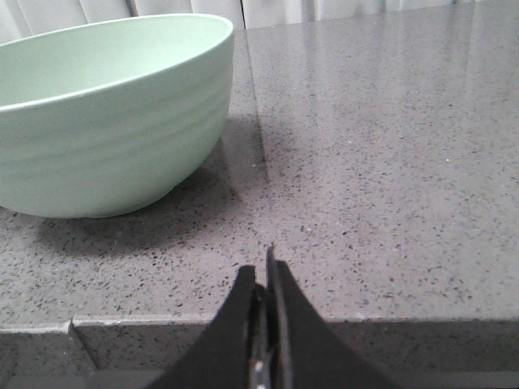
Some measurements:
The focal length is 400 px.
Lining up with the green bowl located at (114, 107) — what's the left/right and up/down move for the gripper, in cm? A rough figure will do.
7 to the left / 4 up
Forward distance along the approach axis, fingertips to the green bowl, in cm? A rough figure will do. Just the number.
8
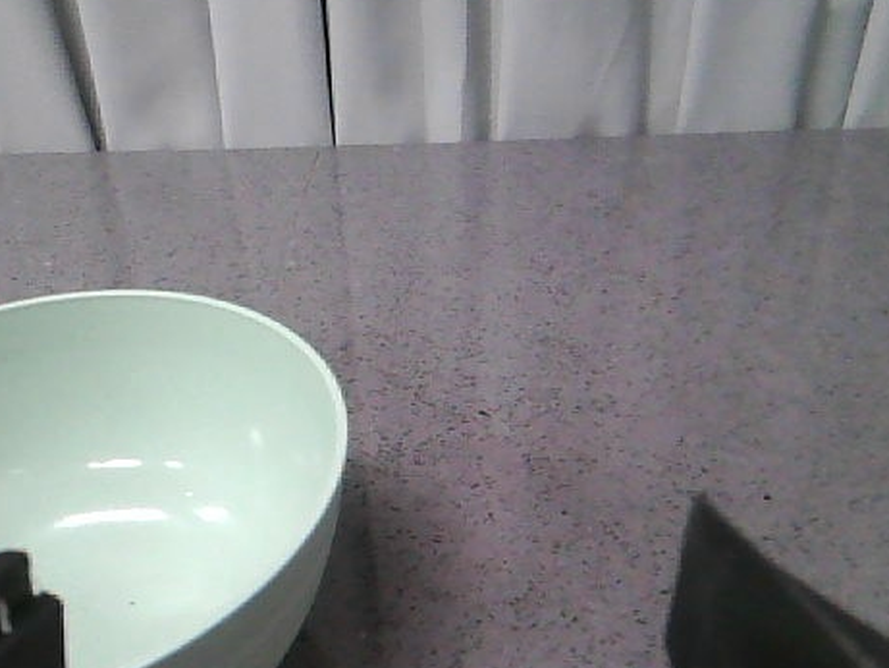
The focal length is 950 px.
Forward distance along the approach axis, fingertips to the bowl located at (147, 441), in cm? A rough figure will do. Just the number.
25
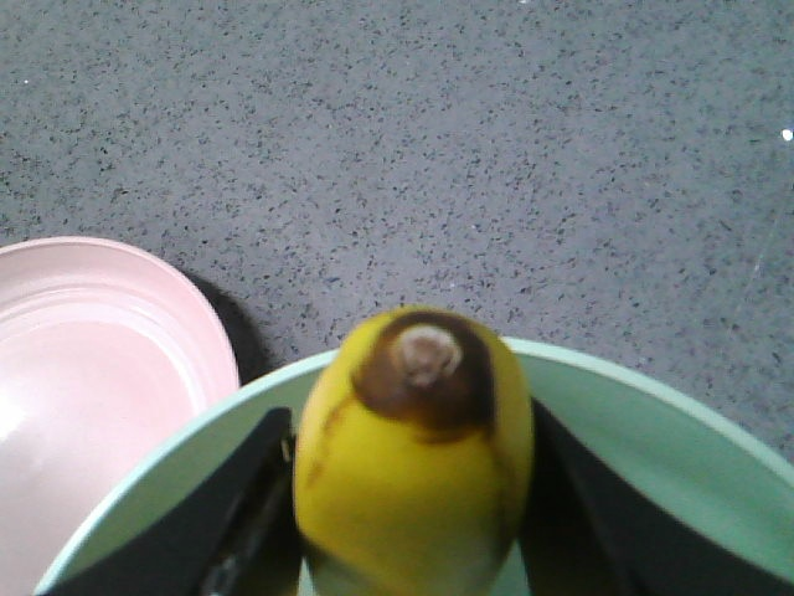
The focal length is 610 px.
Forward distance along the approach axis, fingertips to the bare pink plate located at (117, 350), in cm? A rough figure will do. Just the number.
14
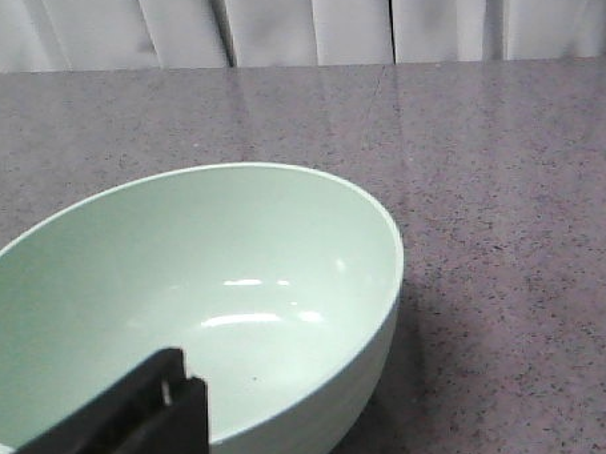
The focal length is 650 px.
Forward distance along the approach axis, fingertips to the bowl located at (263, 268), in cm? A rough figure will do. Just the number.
26
